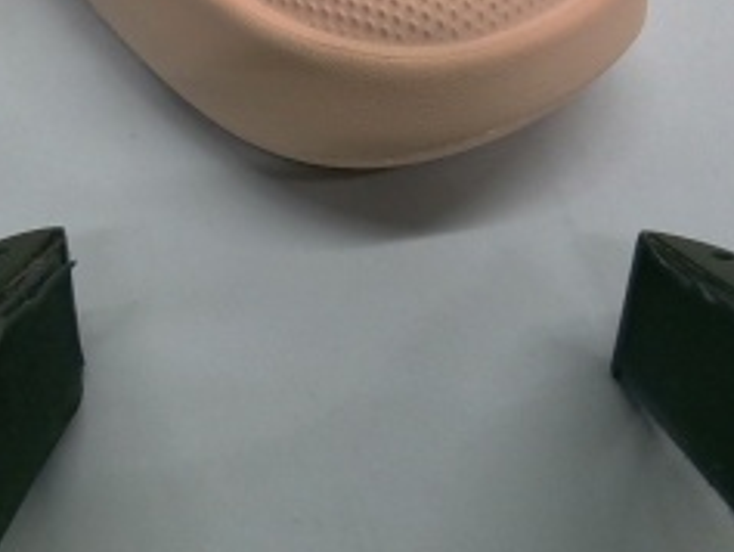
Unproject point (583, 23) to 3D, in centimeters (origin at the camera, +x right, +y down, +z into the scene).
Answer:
(3.4, -4.0, 10.9)

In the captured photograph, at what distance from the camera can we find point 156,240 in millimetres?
114

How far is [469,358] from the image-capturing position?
0.361 feet

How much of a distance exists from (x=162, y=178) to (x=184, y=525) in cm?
6.0

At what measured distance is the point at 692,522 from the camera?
0.102 metres

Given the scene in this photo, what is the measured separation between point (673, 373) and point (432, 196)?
0.052m

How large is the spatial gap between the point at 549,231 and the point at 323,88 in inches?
1.90

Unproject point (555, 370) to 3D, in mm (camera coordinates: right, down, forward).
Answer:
(30, 15, 111)

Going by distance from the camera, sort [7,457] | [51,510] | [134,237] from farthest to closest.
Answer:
[134,237]
[51,510]
[7,457]

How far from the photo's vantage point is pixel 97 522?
93 mm

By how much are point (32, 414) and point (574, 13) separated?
0.097 meters

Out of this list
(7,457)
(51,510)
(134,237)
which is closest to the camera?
(7,457)

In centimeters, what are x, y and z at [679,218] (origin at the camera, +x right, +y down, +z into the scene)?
(5.6, -1.0, 12.6)

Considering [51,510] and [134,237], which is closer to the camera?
[51,510]

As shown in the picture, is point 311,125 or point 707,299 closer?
point 707,299

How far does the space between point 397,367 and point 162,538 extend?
0.143ft

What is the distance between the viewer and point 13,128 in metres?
0.121

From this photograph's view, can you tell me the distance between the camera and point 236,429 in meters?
0.101

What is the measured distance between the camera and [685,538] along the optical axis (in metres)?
0.101

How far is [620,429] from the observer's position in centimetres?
10.7

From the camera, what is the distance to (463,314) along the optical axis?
0.113 m

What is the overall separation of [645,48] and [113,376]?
0.123m

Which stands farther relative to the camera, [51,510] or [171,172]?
[171,172]
